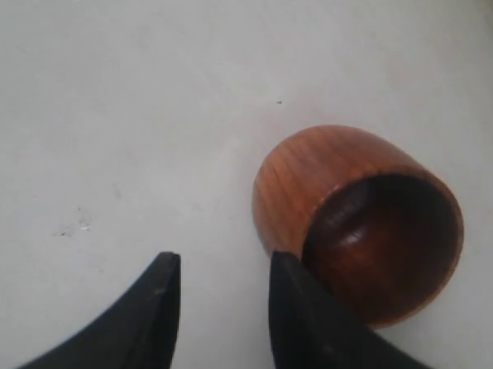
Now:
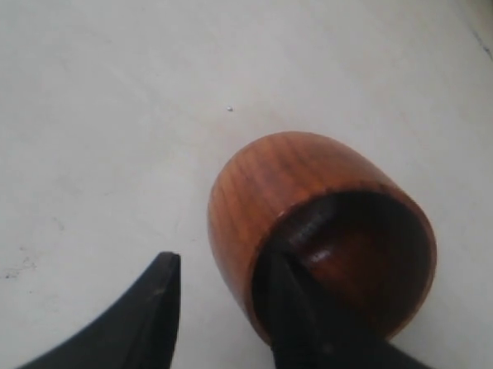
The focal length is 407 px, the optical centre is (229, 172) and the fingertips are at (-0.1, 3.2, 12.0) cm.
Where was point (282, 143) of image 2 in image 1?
[330, 132]
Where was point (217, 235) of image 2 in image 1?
[268, 208]
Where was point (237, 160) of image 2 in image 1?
[288, 145]
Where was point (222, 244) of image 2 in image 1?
[273, 216]
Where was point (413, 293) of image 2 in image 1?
[437, 275]
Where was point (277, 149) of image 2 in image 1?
[327, 137]
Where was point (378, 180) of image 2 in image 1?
[420, 167]
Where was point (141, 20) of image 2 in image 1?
[212, 15]
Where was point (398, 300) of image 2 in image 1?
[423, 280]
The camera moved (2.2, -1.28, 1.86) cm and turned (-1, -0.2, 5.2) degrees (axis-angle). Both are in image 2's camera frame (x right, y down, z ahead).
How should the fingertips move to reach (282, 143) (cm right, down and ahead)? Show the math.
In image 1: (330, 132)
Lens distortion: small
With the camera's turn undone = (330, 132) rotated by (1, 0.2, -5.2) degrees = (327, 116)
Parallax in x = 327 − 282 = 45 px
Pixels from centre = 327 − 229 = 98 px
Depth = (focal length × move right − pixels from centre × move ahead) / parallax = (407 × 2.2 − 98 × 1.86) / 45 = (895.4 − 182.28) / 45 = 713.12 / 45 = 15.8 cm
Right of the camera = (x − centre x) × depth / focal length = (282 − 229) × 15.8 / 407 = 2.1 cm
Down from the camera = (y − centre y) × depth / focal length = (143 − 172) × 15.8 / 407 = -1.1 cm
From the fingertips = (right, down, depth) − fingertips = (2.1, -1.1, 15.8) − (-0.1, 3.2, 12.0) = (2.2, -4.3, 3.8) cm
If I closed now, would that point be between the fingertips? no
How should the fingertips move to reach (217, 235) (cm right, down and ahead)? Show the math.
In image 1: (268, 208)
Lens distortion: small
With the camera's turn undone = (268, 208) rotated by (1, 0.2, -5.2) degrees = (272, 197)
Parallax in x = 272 − 217 = 55 px
Pixels from centre = 272 − 229 = 43 px
Depth = (focal length × move right − pixels from centre × move ahead) / parallax = (407 × 2.2 − 43 × 1.86) / 55 = (895.4 − 79.98) / 55 = 815.42 / 55 = 14.8 cm
Right of the camera = (x − centre x) × depth / focal length = (217 − 229) × 14.8 / 407 = -0.4 cm
Down from the camera = (y − centre y) × depth / focal length = (235 − 172) × 14.8 / 407 = 2.3 cm
From the fingertips = (right, down, depth) − fingertips = (-0.4, 2.3, 14.8) − (-0.1, 3.2, 12.0) = (-0.3, -0.9, 2.8) cm
If I closed now, would that point be between the fingertips? no
